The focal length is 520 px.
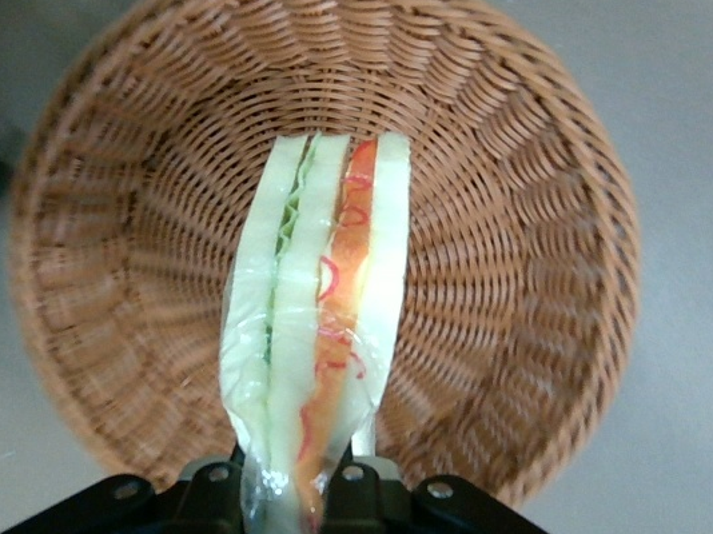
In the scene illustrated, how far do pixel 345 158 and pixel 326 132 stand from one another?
0.081 m

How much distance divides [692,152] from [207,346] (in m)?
0.277

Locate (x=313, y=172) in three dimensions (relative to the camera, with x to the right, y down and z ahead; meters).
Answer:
(-0.015, -0.033, 0.179)

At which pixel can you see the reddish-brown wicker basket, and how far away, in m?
(510,204), 0.264 m

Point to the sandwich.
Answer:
(317, 341)

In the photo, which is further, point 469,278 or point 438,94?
point 469,278

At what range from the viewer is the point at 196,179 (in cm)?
27.0

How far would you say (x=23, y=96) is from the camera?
277 millimetres

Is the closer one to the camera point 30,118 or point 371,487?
point 371,487

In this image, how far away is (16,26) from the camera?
10.55 inches

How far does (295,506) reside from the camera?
0.427ft

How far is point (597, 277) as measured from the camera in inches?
9.10

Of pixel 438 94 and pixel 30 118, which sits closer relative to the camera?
pixel 438 94

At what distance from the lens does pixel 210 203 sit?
27.2 cm

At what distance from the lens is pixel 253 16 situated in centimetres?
22.0

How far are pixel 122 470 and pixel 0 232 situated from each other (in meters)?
0.158

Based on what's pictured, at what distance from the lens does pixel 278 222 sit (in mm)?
166

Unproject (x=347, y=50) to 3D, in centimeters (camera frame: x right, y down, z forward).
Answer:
(-0.4, -10.1, 24.0)

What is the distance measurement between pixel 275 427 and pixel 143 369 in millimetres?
188
